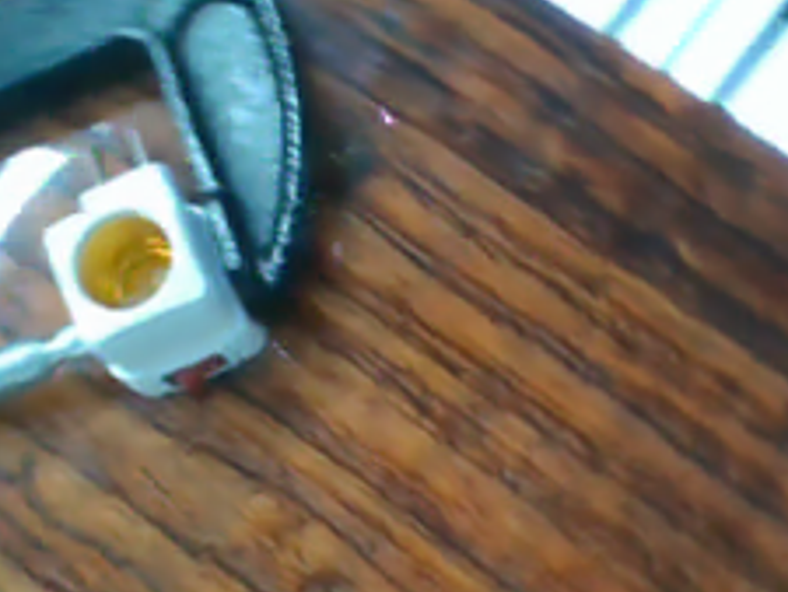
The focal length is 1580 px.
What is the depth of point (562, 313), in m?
0.466
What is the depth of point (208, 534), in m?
0.469
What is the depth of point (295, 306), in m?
0.478
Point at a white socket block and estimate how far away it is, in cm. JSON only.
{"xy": [152, 338], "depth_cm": 44.3}
